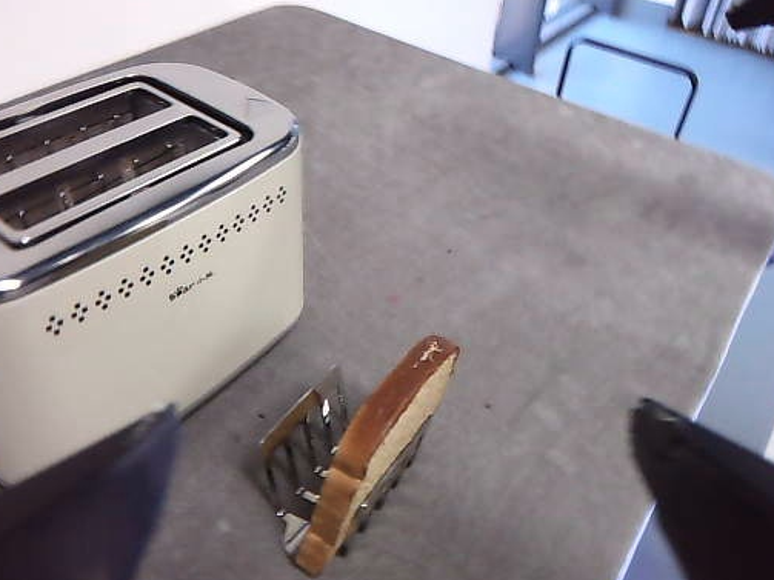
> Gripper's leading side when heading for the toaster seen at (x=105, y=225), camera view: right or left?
left
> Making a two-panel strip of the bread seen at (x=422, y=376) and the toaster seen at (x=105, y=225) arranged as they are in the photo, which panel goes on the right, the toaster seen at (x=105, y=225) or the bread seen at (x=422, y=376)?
the bread
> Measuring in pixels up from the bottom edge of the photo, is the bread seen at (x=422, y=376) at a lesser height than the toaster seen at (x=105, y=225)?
yes
